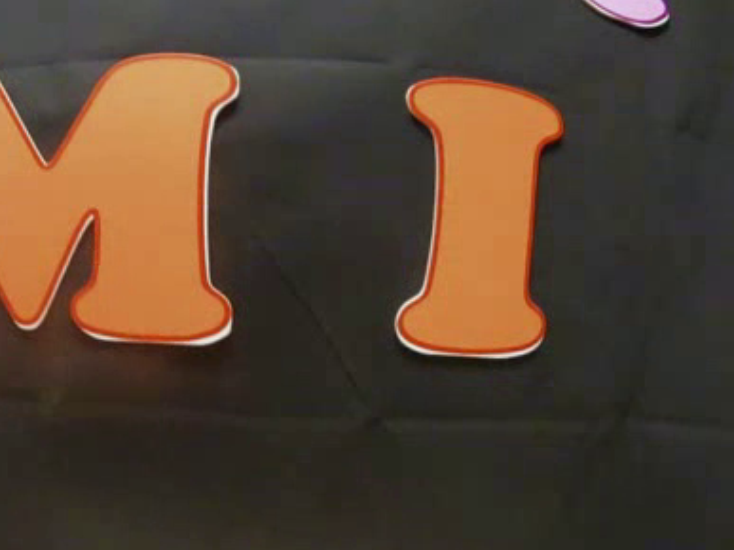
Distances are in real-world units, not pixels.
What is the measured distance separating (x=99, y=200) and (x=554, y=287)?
44.4 cm

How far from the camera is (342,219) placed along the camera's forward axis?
0.555m

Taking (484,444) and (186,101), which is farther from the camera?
(484,444)

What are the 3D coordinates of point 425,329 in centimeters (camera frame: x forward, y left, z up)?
(57.4, -5.6, -5.5)

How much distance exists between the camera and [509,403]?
0.603 meters

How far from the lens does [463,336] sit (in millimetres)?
583

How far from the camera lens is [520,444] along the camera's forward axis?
611mm

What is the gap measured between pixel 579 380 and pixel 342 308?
27.1cm

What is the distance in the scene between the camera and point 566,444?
2.041 feet

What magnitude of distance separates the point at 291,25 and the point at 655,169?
1.357ft

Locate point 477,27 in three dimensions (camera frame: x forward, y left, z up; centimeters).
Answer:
(58.0, -13.2, 28.7)

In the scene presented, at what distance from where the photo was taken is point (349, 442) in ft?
1.883

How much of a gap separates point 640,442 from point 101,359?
0.600 m

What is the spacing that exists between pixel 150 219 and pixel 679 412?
0.629 metres

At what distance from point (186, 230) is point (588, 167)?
1.351 ft

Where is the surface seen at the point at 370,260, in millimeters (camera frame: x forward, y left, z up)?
(562, -4, 15)

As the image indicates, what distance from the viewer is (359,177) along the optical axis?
0.556 metres

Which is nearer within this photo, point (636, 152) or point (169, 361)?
point (169, 361)

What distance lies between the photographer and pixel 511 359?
597 millimetres

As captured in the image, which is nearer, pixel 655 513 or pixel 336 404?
pixel 336 404

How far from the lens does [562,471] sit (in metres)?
0.625
